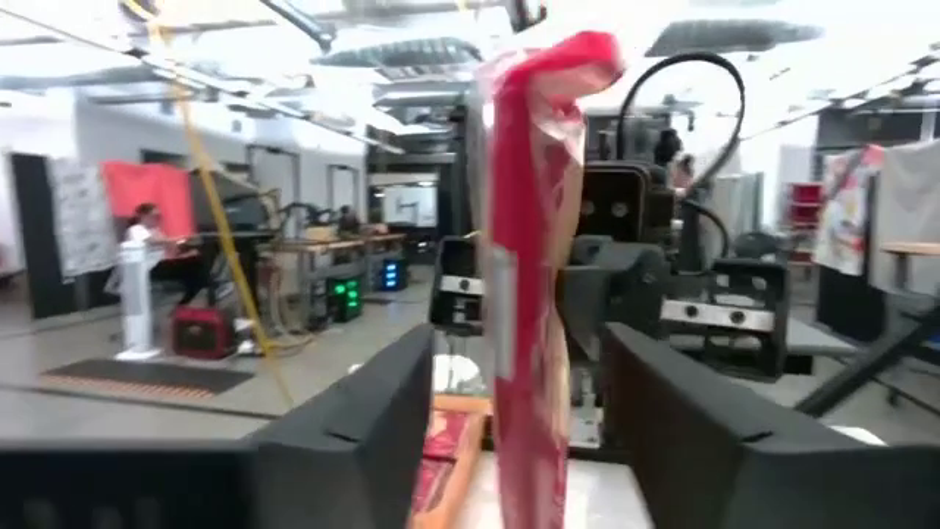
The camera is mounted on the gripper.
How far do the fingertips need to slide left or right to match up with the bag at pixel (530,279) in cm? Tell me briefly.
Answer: Looks like 0.2 centimetres to the right.
